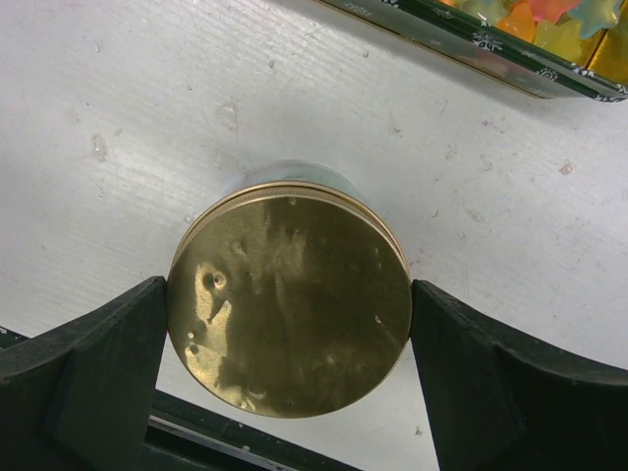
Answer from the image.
[INFO] gold lid position in the image: (288, 299)
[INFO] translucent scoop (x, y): can't see any translucent scoop
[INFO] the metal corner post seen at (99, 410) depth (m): metal corner post not visible
